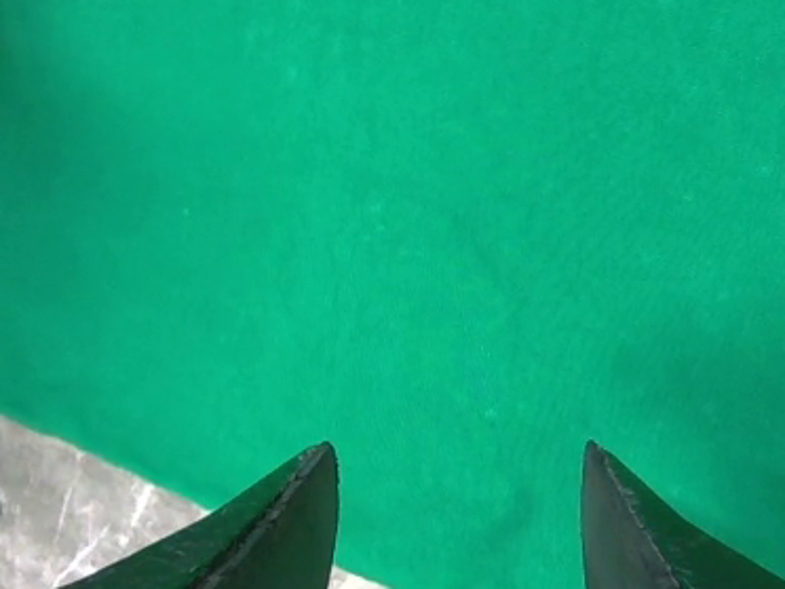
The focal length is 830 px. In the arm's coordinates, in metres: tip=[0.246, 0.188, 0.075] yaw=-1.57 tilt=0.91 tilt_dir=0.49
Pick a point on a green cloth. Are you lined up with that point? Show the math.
Green cloth: pixel (452, 169)
Going straight down, the gripper lands at: (602, 417)
Offset right in the picture ≈ -0.042 m
Offset up in the picture ≈ 0.062 m
Picture right, in the arm's axes = (cos(yaw), sin(yaw)) = (cos(-1.57), sin(-1.57)) = (0.001, -1.000)
Picture up, in the arm's axes = (-sin(yaw), cos(yaw)) = (1.000, 0.001)
Move = offset right × picture right + offset up × picture up = -0.042 × (0.001, -1.000) + 0.062 × (1.000, 0.001) = (0.062, 0.042) m
Target = tip + move = (0.246, 0.188) + (0.062, 0.042) = (0.308, 0.230) m
Length of the move = √(0.062² + 0.042²) = 0.075 m
Lined up (within 0.02 m)? 0.075 ≥ 0.02, so no
